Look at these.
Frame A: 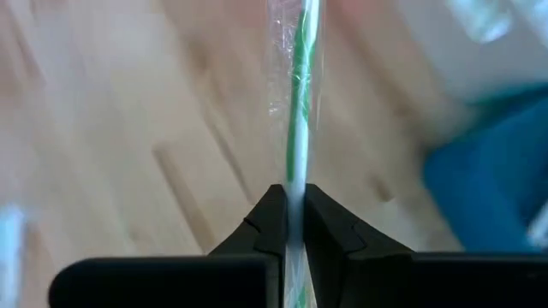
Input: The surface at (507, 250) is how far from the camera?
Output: 14.4 cm
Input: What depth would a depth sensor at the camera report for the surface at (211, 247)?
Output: 18.4 cm
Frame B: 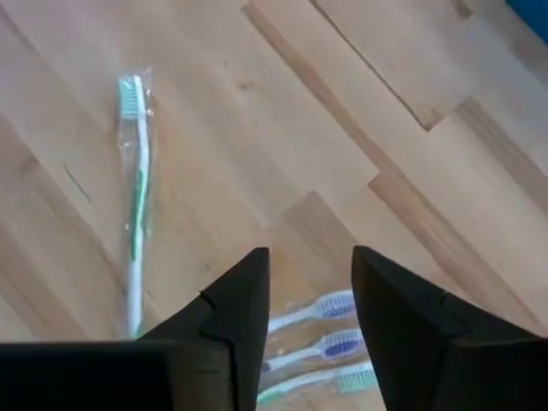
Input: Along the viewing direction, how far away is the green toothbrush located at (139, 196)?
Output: 25.5 cm
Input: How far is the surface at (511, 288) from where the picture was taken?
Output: 24.5 cm
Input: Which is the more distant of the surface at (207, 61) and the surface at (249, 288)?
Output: the surface at (207, 61)
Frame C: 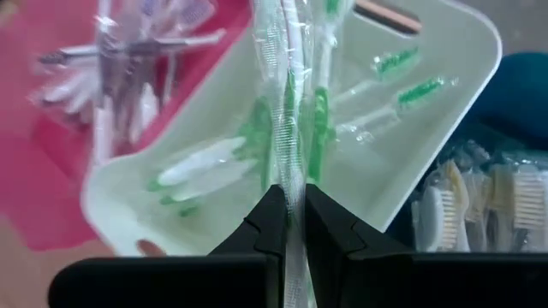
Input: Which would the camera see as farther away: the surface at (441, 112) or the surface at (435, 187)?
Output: the surface at (435, 187)
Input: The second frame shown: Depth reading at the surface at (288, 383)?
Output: 24.1 cm
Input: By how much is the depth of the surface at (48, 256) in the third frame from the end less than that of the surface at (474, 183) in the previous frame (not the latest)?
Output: 7.3 cm
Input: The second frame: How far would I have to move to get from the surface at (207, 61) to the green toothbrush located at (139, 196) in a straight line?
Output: 10.6 cm
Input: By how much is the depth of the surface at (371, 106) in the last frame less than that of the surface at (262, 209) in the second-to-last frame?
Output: 9.7 cm
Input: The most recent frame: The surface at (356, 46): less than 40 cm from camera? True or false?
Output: true
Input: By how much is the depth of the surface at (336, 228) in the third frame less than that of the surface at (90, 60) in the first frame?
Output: 12.8 cm
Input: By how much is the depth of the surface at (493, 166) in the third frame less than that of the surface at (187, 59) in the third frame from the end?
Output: 4.6 cm
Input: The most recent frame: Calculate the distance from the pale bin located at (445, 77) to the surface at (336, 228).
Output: 11.6 cm
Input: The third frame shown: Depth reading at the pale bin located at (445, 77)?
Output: 14.1 cm
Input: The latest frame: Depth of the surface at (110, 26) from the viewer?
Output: 22.3 cm
